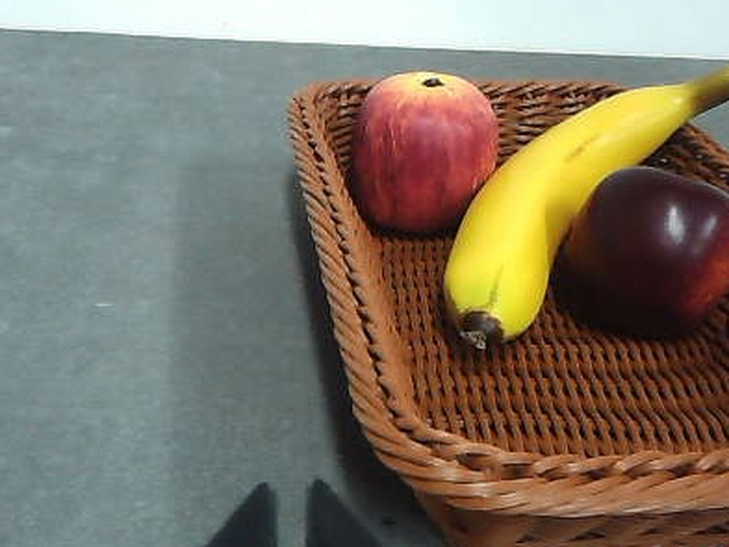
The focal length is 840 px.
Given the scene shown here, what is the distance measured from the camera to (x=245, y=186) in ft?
1.555

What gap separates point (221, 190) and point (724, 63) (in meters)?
0.498

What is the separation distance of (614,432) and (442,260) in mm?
124

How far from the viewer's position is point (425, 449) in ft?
0.719

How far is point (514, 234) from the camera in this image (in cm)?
34.9

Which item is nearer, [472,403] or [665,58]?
[472,403]

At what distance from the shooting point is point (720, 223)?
330mm

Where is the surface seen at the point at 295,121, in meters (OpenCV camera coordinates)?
(-0.033, -0.074, 0.410)

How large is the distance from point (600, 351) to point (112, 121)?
0.343 meters

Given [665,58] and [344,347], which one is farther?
[665,58]

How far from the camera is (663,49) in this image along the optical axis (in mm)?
760

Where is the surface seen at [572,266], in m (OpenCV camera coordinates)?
(0.086, -0.003, 0.361)

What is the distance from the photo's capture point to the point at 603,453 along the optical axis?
11.81 inches

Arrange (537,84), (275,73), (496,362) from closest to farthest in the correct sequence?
(496,362)
(537,84)
(275,73)

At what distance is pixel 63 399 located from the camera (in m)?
0.305

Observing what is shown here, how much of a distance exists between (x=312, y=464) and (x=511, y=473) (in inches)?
3.63

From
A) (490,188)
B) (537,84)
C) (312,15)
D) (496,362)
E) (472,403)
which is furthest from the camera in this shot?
(312,15)

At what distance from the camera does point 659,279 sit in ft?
1.084

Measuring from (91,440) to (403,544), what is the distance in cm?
11.4

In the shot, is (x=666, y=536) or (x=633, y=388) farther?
(x=633, y=388)

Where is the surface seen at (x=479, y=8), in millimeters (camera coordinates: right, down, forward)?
(94, -220, 721)

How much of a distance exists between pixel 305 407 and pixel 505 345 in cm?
8.8

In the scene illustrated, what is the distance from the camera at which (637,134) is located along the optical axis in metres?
0.407
